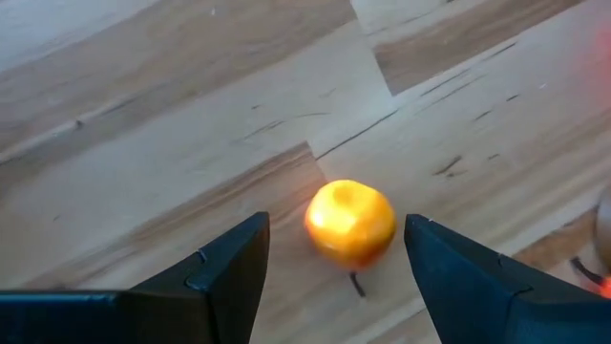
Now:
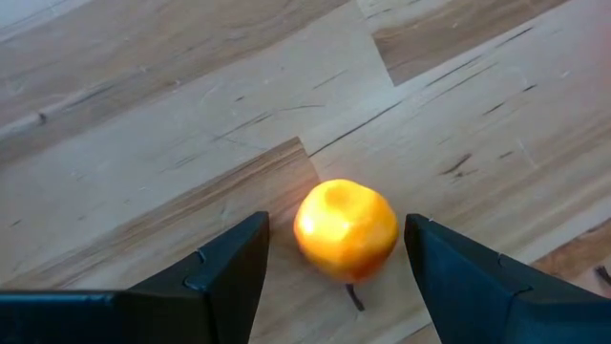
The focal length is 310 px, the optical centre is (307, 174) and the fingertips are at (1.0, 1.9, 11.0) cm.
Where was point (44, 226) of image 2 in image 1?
[78, 222]
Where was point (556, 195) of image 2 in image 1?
[536, 193]
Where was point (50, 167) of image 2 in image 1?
[85, 169]
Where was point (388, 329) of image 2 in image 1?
[386, 314]
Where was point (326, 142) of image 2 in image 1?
[331, 146]
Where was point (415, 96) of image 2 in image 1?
[411, 104]
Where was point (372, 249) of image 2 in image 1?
[374, 241]
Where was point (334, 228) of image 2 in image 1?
[341, 222]
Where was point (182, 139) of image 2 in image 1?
[203, 143]
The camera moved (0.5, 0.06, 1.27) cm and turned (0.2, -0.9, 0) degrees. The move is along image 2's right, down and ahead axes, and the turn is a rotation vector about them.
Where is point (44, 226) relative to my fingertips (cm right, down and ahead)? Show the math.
Same point in image 1: (78, 222)
Lens distortion: small
Corrected for the turn = (78, 222) rotated by (-0.2, 0.9, 0) degrees = (85, 223)
Shift in x = 85 − 44 = 41 px
Pixels from centre = 85 − 307 = -222 px
Depth = (focal length × move right − pixels from centre × move ahead) ÷ shift = (310 × 0.5 − (-222) × 1.27) ÷ 41 = (155 − (-281.94)) ÷ 41 = 436.94 ÷ 41 = 10.7 cm
Right of the camera = (x − centre x) × depth ÷ focal length = (44 − 307) × 10.7 ÷ 310 = -9.1 cm
Down from the camera = (y − centre y) × depth ÷ focal length = (226 − 174) × 10.7 ÷ 310 = 1.8 cm
From the fingertips = (right, down, depth) − fingertips = (-9.1, 1.8, 10.7) − (1.0, 1.9, 11.0) = (-10.1, -0.1, -0.3) cm
If I closed now, would that point be between the fingertips? no
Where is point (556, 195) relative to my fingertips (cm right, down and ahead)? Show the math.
Same point in image 1: (536, 193)
Lens distortion: small
Corrected for the turn = (536, 193) rotated by (-0.2, 0.9, 0) degrees = (544, 194)
Shift in x = 544 − 556 = -12 px
Pixels from centre = 544 − 307 = 237 px
Depth = (focal length × move right − pixels from centre × move ahead) ÷ shift = (310 × 0.5 − 237 × 1.27) ÷ (-12) = (155 − 300.99) ÷ (-12) = -145.99 ÷ (-12) = 12.2 cm
Right of the camera = (x − centre x) × depth ÷ focal length = (556 − 307) × 12.2 ÷ 310 = 9.8 cm
Down from the camera = (y − centre y) × depth ÷ focal length = (195 − 174) × 12.2 ÷ 310 = 0.8 cm
From the fingertips = (right, down, depth) − fingertips = (9.8, 0.8, 12.2) − (1.0, 1.9, 11.0) = (8.8, -1.1, 1.2) cm
If I closed now, would that point be between the fingertips? no
